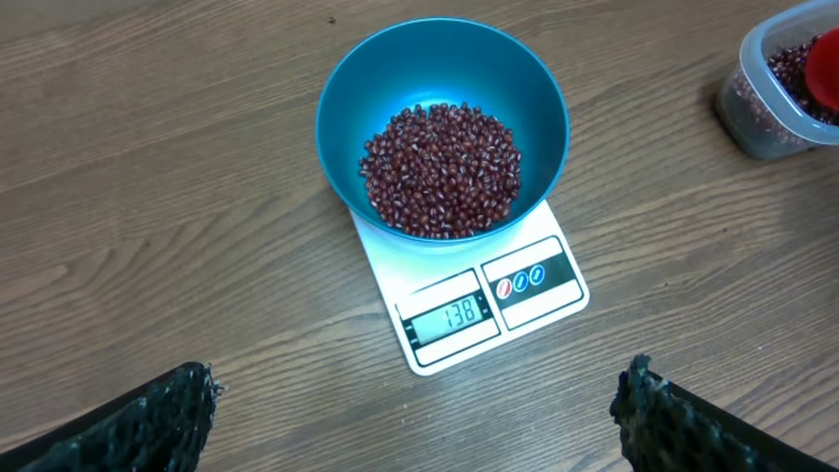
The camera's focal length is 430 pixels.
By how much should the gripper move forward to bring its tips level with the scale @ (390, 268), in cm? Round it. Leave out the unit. 22
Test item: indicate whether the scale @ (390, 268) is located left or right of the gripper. left
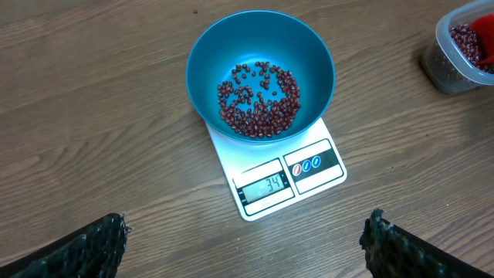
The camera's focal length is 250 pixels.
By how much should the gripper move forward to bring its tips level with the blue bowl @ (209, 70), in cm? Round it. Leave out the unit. 26
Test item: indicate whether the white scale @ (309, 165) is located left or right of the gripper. right
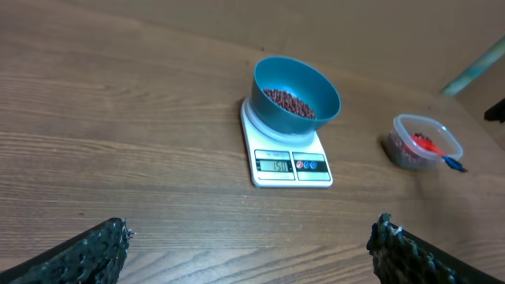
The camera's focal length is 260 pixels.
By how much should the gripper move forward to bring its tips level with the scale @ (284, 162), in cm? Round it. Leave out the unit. 31
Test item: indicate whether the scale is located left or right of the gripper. right
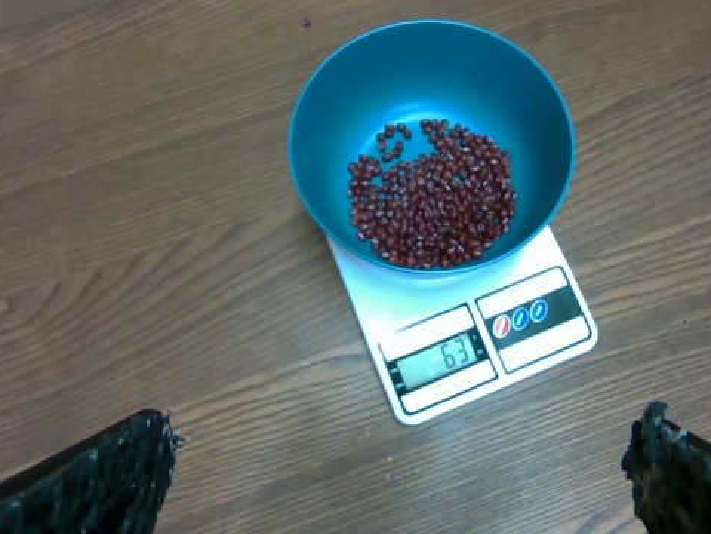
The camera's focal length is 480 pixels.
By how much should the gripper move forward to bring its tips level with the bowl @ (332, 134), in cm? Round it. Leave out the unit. 26
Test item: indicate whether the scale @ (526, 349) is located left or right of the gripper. right
